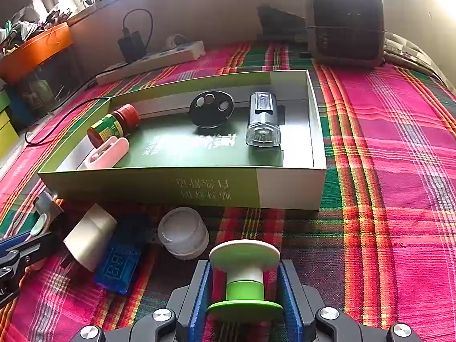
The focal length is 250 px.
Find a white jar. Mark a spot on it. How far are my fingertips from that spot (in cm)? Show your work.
Where the fingertips would meet: at (244, 274), depth ≈ 12.9 cm
White jar: at (184, 232), depth ≈ 13.4 cm
Ahead = object depth - fingertip depth = 13.4 - 12.9 = 0.5 cm
Right of the fingertips ≈ -3.3 cm
Down from the fingertips ≈ -2.2 cm
Total distance = √(ahead² + right² + down²) = √(0.5² + (-3.3)² + (-2.2)²) = 4.0 cm
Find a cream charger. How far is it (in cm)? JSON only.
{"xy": [90, 236], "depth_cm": 14.0}
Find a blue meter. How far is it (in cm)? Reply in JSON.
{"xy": [120, 264], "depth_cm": 13.1}
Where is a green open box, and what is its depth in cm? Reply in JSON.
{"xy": [148, 182], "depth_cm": 15.2}
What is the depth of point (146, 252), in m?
0.149
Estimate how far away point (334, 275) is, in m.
0.122
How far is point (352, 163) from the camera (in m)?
0.169
